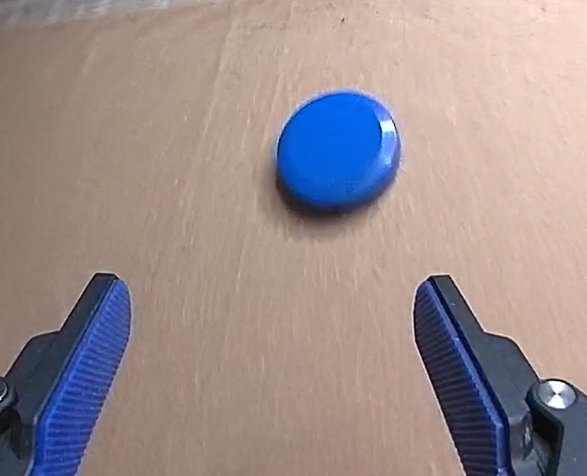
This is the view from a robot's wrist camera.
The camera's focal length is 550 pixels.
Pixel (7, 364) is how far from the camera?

0.247 meters

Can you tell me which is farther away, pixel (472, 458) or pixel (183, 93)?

pixel (183, 93)

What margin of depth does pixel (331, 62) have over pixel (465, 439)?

0.156 meters

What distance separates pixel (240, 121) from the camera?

0.248 meters

